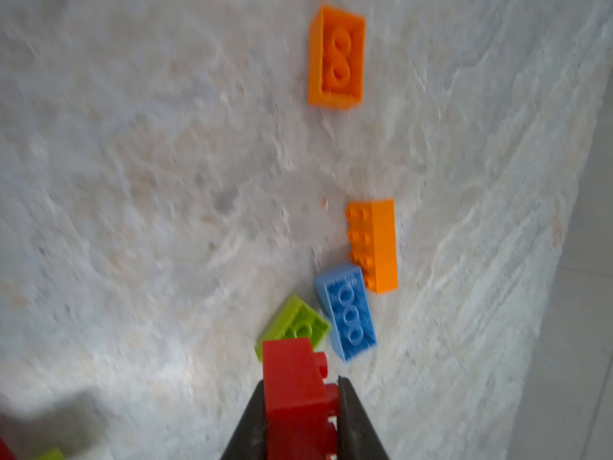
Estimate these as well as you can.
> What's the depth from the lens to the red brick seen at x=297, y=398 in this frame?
7.4 centimeters
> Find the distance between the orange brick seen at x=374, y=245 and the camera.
18.4 centimeters
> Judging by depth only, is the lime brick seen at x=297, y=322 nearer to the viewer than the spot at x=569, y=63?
yes
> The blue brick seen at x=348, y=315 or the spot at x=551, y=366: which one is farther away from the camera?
the spot at x=551, y=366
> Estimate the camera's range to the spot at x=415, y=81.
23.1 centimeters
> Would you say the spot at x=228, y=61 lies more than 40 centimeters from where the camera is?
no
